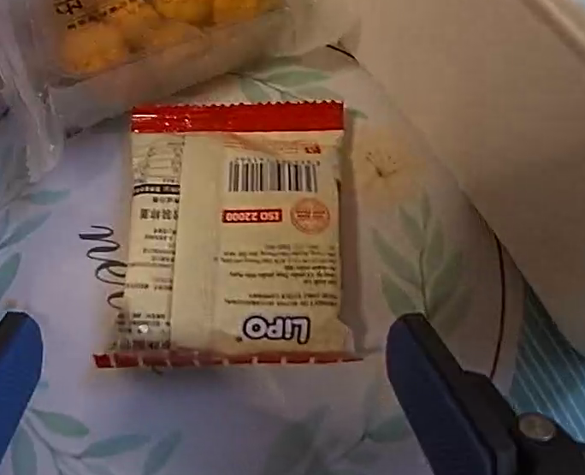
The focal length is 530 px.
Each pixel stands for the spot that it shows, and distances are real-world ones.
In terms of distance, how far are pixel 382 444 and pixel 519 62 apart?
0.343ft

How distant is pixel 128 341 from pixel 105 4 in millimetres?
109

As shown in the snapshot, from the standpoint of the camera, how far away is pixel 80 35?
15.0cm

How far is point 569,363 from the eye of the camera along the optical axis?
0.487 feet

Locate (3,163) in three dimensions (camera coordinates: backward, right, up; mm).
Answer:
(-166, -103, 25)

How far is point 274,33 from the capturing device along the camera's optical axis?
16.4 cm

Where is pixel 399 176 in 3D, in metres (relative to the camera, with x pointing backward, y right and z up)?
(-0.171, 0.036, 0.019)

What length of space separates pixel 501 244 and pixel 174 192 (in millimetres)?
106

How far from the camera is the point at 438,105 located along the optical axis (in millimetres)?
150

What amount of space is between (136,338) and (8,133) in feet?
0.322

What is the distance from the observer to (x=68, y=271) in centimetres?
15.3

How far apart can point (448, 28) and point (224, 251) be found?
0.276ft

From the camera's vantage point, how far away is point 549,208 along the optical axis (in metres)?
0.125

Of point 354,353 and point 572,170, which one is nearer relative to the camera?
point 572,170

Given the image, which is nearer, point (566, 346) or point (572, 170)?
point (572, 170)

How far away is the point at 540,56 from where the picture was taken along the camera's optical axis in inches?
3.87

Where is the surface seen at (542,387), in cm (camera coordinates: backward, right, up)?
(-14.6, 7.9, -4.8)

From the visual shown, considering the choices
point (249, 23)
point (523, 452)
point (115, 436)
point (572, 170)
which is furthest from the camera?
point (249, 23)

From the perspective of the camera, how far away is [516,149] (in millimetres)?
125

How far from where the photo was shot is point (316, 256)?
143 millimetres

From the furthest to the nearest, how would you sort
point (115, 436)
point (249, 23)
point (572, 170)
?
point (249, 23) → point (115, 436) → point (572, 170)

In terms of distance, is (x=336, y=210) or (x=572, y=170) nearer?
(x=572, y=170)

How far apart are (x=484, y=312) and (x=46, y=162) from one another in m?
0.145
